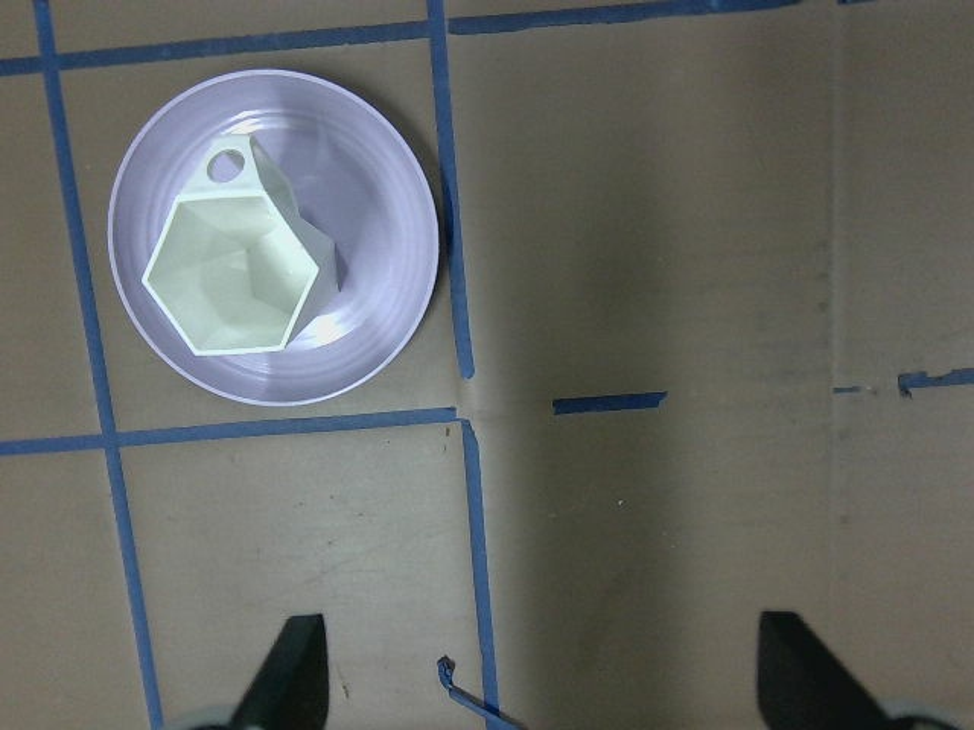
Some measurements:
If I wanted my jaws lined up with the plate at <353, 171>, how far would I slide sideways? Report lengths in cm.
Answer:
Left: 9.8 cm.
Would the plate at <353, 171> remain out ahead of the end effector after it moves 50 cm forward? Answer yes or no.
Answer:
No.
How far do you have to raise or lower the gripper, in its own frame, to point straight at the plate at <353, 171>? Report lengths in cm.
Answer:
Up: 15.0 cm.
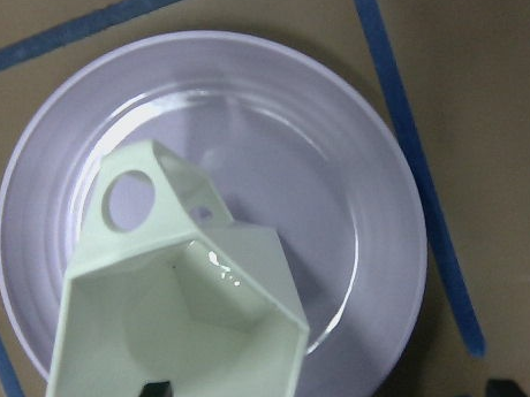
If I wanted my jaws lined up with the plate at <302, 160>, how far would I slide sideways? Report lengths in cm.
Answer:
Left: 0.7 cm.
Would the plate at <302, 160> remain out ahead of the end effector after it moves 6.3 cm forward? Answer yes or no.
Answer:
Yes.
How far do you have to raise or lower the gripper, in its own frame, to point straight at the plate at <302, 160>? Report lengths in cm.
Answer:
Up: 6.4 cm.
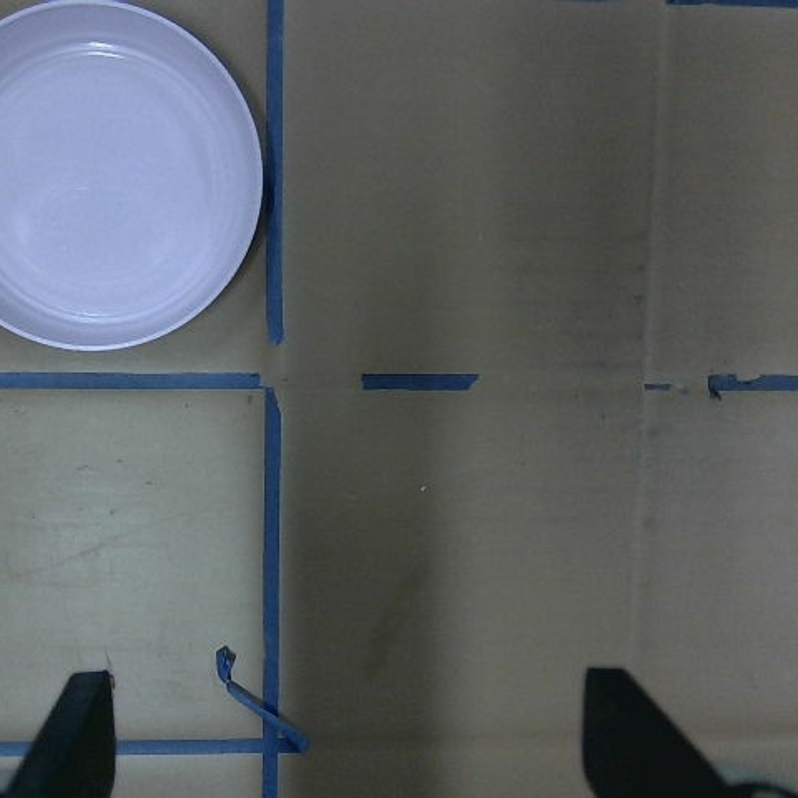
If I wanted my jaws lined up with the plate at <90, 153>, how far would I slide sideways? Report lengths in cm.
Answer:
Left: 13.5 cm.
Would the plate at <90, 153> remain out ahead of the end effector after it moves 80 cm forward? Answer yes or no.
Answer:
No.
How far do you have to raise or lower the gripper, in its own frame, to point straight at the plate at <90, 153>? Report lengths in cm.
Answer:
Up: 17.4 cm.
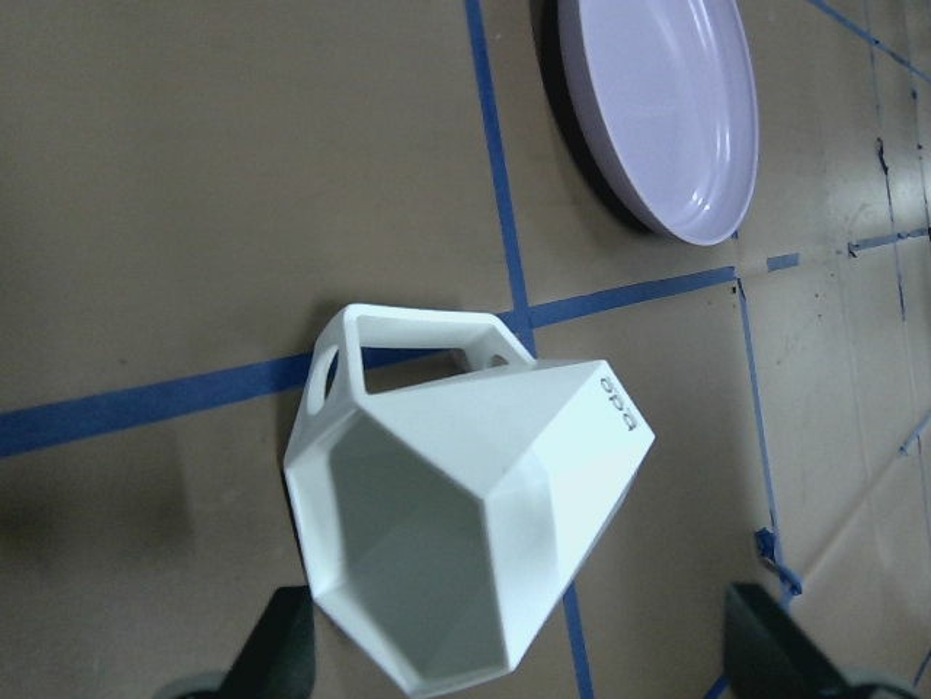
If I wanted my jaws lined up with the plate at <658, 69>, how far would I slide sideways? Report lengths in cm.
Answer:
Right: 9.8 cm.
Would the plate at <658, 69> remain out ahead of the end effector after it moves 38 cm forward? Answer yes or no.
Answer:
No.
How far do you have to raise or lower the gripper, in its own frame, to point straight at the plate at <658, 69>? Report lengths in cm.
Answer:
Up: 19.7 cm.
